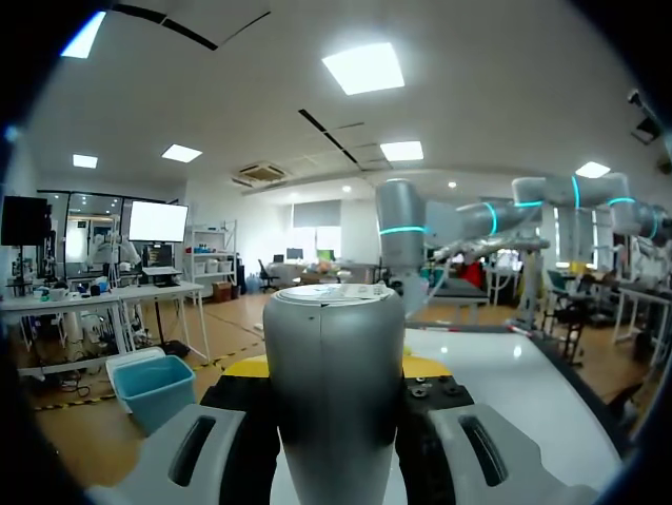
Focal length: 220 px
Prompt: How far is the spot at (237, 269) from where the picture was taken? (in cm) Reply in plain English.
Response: I'd say 486 cm.

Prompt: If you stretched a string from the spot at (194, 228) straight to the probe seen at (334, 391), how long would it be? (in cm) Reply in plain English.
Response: Around 471 cm, point to point.

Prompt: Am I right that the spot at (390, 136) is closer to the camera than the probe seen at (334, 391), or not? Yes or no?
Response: No

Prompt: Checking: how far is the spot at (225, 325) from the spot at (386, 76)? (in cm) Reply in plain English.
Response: Roughly 348 cm.

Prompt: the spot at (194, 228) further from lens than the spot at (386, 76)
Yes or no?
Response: Yes

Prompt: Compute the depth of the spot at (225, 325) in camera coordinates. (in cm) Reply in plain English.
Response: About 274 cm.

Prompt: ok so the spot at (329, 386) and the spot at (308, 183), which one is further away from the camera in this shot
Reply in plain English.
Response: My answer is the spot at (308, 183).

